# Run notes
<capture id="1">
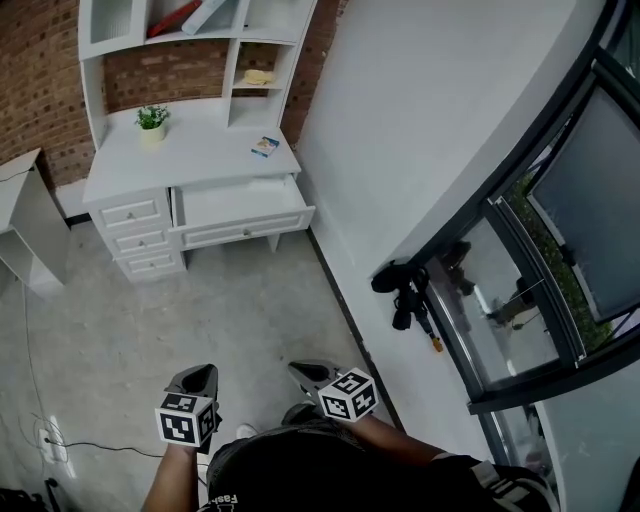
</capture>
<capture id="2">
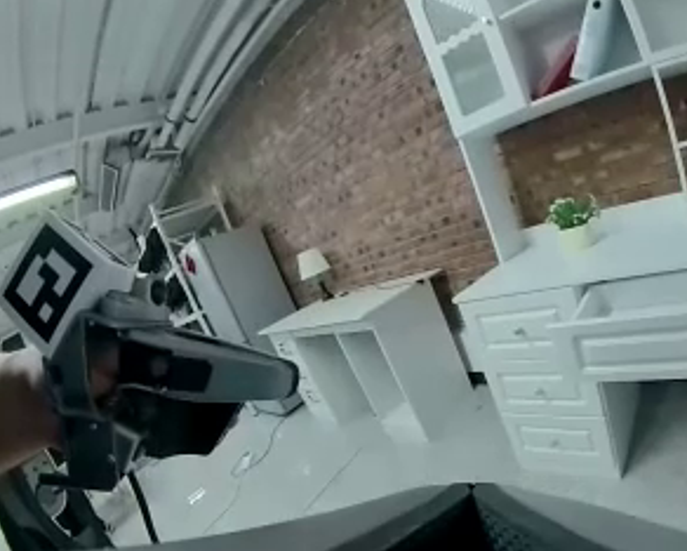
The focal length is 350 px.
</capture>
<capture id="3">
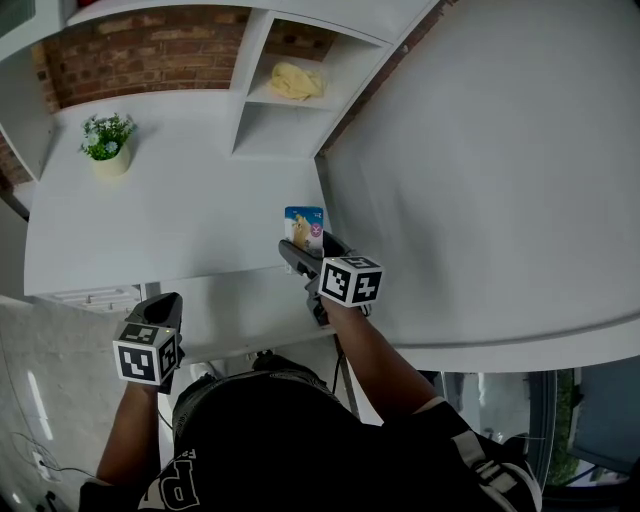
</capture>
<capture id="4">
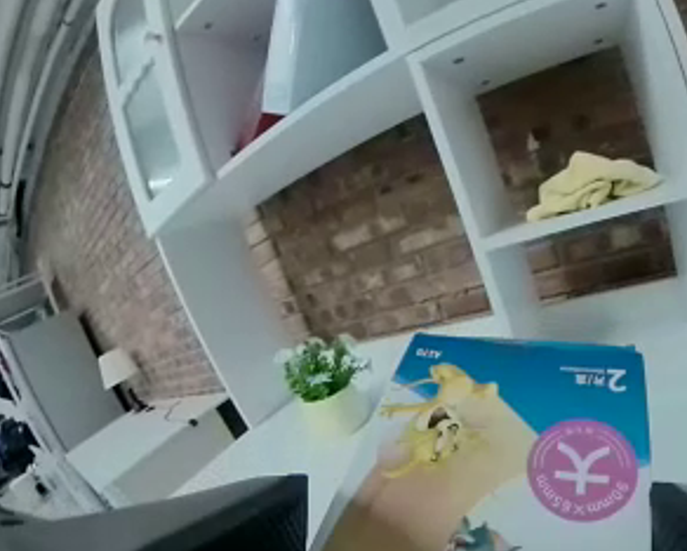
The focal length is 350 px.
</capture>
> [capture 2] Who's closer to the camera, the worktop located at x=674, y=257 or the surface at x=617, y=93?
worktop located at x=674, y=257
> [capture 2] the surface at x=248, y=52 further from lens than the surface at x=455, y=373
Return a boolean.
true
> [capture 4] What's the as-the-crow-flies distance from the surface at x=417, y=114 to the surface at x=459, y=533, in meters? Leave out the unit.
0.79
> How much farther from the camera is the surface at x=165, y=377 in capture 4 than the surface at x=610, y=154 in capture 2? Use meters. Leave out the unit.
0.84
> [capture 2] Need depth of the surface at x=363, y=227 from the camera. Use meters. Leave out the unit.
2.29
